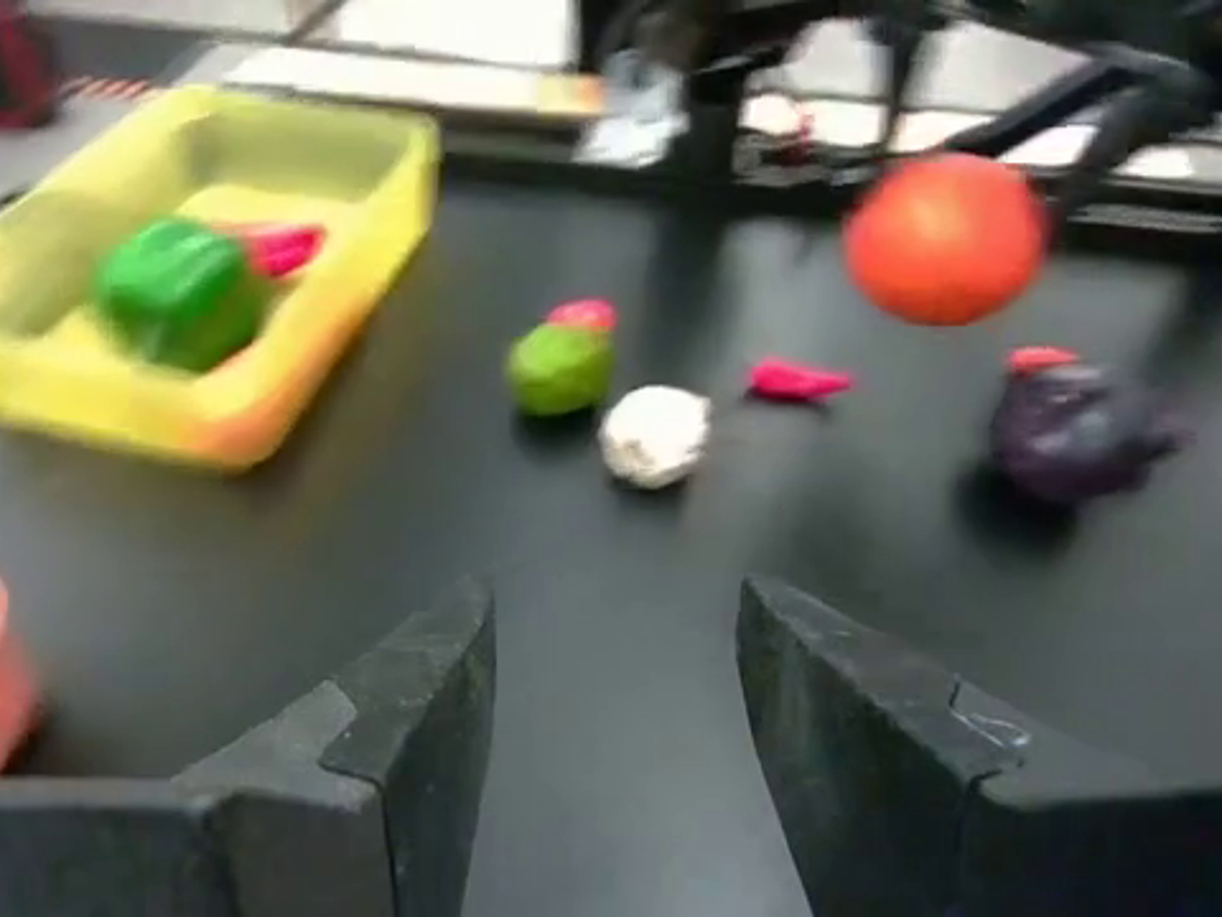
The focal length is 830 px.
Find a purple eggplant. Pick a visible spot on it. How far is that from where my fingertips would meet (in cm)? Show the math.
Where the fingertips would meet: at (620, 610), depth ≈ 11.0 cm
Purple eggplant: at (1083, 429), depth ≈ 36.1 cm
Ahead = object depth - fingertip depth = 36.1 - 11.0 = 25.1 cm
Right of the fingertips ≈ 22.8 cm
Down from the fingertips ≈ -3.5 cm
Distance = √(ahead² + right² + down²) = √(25.1² + 22.8² + (-3.5)²) = 34.1 cm
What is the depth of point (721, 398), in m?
0.436
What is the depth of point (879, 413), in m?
0.430
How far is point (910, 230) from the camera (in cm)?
32.7
